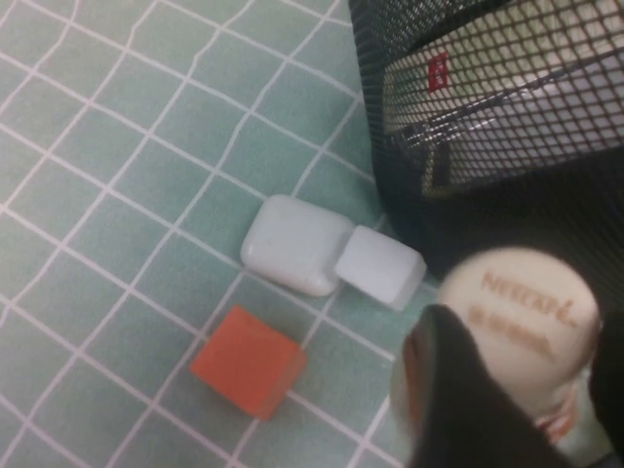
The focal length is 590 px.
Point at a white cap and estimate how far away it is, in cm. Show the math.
Pixel: (527, 307)
Edges: (484, 253), (574, 380)
Apparent span = √((574 − 484)² + (380 − 253)²) = 156 px
Actual span ≈ 3.0 cm
Distance from the camera = focal length × actual span / apparent span = 590 × 3.0 / 156 = 11.3 cm
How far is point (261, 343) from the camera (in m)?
0.23
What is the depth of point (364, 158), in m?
0.28
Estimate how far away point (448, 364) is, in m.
0.09
